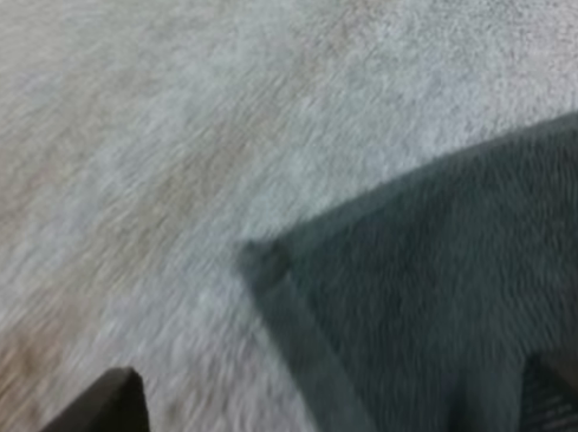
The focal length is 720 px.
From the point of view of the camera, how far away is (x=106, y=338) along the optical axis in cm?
15.6

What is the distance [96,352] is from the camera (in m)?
0.15

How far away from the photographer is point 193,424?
154 millimetres

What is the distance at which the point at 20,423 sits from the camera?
14.6cm
